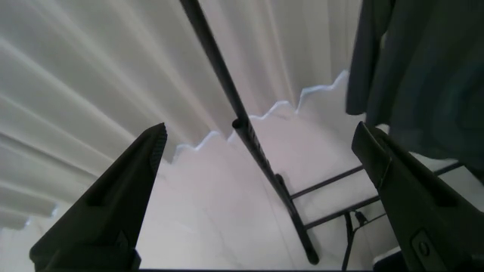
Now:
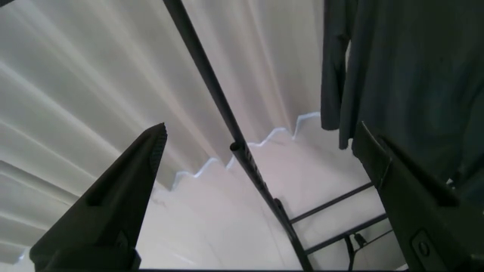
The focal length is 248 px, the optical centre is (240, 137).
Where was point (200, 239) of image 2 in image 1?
[201, 211]
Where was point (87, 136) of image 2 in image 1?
[84, 108]
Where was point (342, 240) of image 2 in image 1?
[342, 217]
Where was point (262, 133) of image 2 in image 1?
[264, 106]
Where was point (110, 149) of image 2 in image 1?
[109, 122]
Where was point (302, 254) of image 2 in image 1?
[302, 229]
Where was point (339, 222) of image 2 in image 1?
[340, 199]
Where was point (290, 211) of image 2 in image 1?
[290, 187]
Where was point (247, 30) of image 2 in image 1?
out of view
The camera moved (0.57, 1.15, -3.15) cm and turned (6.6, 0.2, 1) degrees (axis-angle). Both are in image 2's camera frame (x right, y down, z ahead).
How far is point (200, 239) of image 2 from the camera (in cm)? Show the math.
Match in image 1: (201, 211)
Lens distortion: small
Corrected for the turn = (201, 211) rotated by (-6.6, -0.2, -1) degrees = (200, 244)
Disparity in y = 244 - 239 = 5 px, too small to triangulate
Depth ~ 118.0 cm
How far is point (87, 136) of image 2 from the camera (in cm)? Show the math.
Match in image 1: (84, 108)
Lens distortion: small
Corrected for the turn = (84, 108) rotated by (-6.6, -0.2, -1) degrees = (84, 139)
Disparity in x = 84 - 87 = -3 px, too small to triangulate
Depth ~ 102.0 cm
